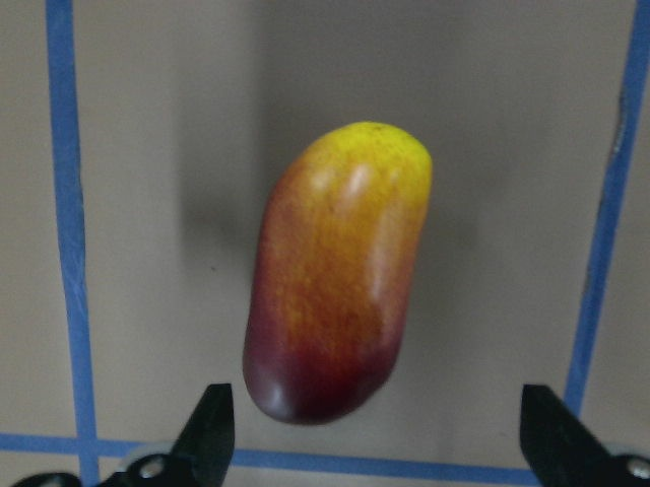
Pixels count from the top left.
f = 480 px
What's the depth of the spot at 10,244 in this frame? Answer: Approximately 20.9 cm
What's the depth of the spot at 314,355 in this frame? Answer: Approximately 16.7 cm
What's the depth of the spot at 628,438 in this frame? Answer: Approximately 24.7 cm
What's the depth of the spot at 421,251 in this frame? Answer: Approximately 21.7 cm
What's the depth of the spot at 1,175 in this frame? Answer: Approximately 20.0 cm
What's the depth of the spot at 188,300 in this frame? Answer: Approximately 21.9 cm
